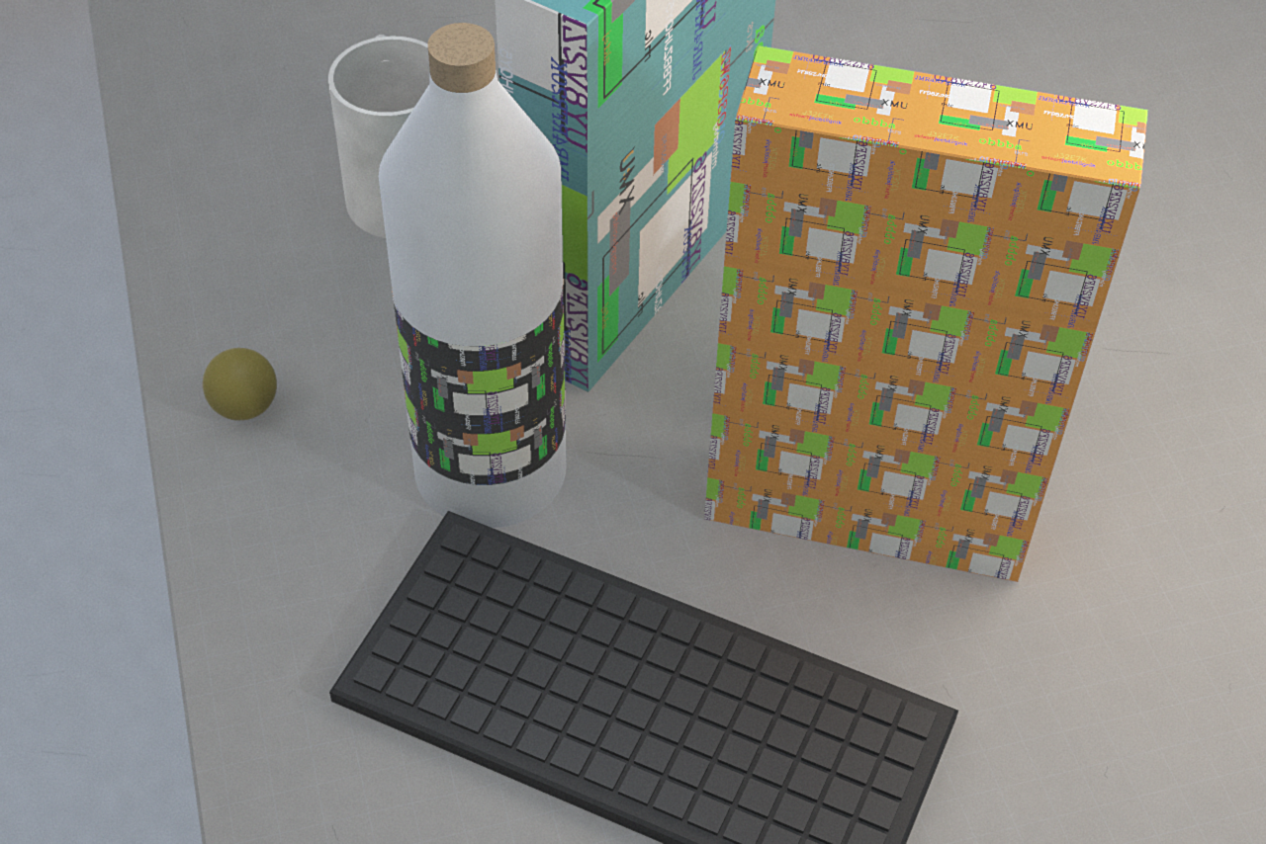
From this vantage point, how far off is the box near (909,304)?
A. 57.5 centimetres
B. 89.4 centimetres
B
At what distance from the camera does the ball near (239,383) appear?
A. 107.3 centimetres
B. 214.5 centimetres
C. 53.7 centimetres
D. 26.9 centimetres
A
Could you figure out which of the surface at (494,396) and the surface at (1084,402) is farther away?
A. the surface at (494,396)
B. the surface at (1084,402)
B
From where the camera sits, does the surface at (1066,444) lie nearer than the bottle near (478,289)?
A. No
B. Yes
A
